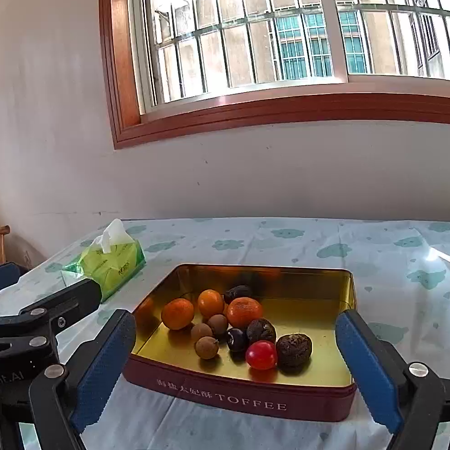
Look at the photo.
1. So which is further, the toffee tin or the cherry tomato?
the cherry tomato
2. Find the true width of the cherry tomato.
0.03 metres
